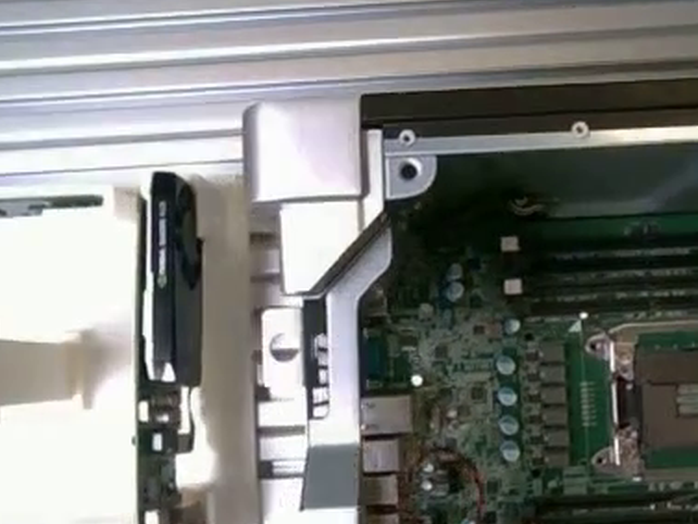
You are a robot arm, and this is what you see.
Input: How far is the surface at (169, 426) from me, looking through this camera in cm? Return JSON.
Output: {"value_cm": 32}
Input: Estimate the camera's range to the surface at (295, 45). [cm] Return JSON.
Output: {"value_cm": 41}
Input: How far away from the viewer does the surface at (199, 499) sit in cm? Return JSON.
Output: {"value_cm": 35}
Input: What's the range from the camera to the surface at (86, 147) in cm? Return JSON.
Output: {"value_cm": 41}
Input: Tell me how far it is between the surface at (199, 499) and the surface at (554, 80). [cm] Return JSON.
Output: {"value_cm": 28}
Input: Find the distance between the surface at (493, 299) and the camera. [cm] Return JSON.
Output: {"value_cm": 35}
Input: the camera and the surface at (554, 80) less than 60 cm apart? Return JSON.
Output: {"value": true}
